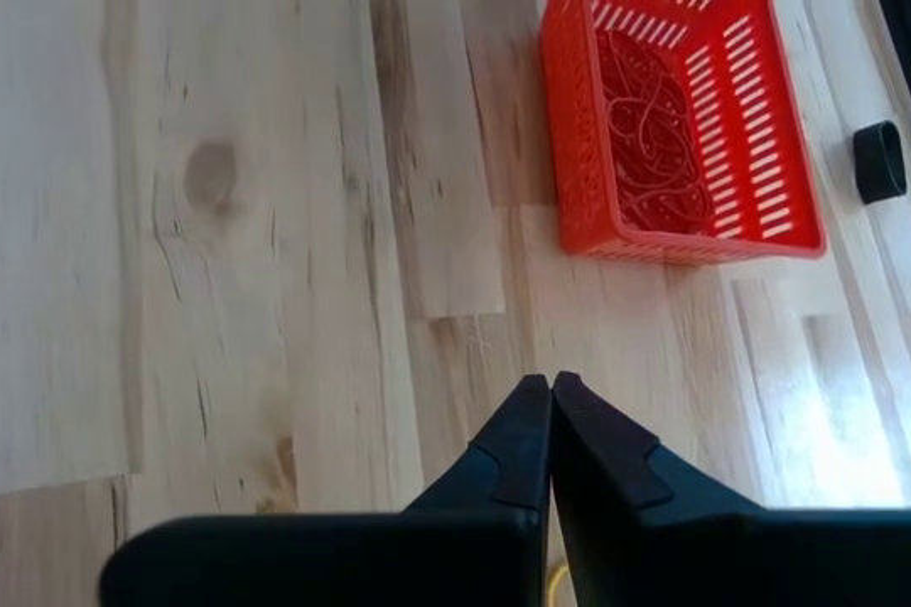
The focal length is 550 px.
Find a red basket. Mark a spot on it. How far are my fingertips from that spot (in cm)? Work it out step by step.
Where the fingertips would meet: at (557, 398), depth: about 10.9 cm
Red basket: at (712, 36), depth: about 29.0 cm
Ahead = object depth - fingertip depth = 29.0 - 10.9 = 18.1 cm
Right of the fingertips: about 10.1 cm
Down from the fingertips: about -16.2 cm
Total distance = sqrt(ahead^2 + right^2 + down^2) = sqrt(18.1^2 + 10.1^2 + (-16.2)^2) = 26.3 cm
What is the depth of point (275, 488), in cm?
18.2
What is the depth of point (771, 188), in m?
0.259
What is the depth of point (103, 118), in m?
0.189
